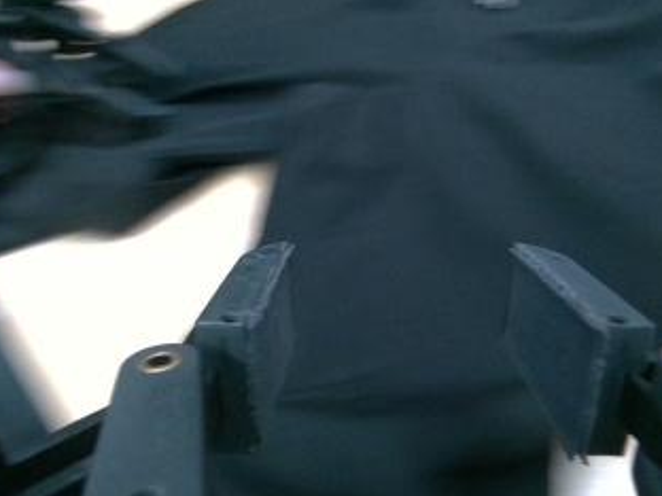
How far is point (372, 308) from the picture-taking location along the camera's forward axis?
0.218 meters

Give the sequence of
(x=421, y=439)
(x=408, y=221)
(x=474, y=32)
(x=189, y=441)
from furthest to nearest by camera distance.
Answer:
1. (x=474, y=32)
2. (x=408, y=221)
3. (x=421, y=439)
4. (x=189, y=441)

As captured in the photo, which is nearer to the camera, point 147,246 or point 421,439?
point 421,439

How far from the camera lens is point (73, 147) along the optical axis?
0.933 ft

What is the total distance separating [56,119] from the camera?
0.282 meters

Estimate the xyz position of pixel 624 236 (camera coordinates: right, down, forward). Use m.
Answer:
(0.146, -0.006, 0.220)

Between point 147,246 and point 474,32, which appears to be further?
point 474,32

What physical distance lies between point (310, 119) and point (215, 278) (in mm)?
127

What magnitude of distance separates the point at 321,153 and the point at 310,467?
17.8 cm

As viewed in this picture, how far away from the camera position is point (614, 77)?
0.956ft

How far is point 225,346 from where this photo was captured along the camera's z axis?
0.070m

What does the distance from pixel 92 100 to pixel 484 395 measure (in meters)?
0.270

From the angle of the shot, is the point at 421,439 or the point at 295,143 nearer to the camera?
the point at 421,439

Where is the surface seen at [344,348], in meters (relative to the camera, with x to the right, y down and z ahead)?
(0.007, 0.045, 0.207)

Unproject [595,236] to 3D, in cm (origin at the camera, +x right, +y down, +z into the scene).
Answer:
(13.3, -0.6, 22.3)

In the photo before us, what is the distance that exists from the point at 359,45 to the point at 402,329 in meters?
0.245

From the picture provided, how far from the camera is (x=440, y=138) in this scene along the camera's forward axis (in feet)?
0.920

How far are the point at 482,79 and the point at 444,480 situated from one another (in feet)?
0.831

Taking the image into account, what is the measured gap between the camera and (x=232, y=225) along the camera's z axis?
0.258 meters

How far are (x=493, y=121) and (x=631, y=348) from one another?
9.62 inches

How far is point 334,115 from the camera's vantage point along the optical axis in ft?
0.994

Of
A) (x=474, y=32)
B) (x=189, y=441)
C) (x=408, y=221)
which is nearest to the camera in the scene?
(x=189, y=441)

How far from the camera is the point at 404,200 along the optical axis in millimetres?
256
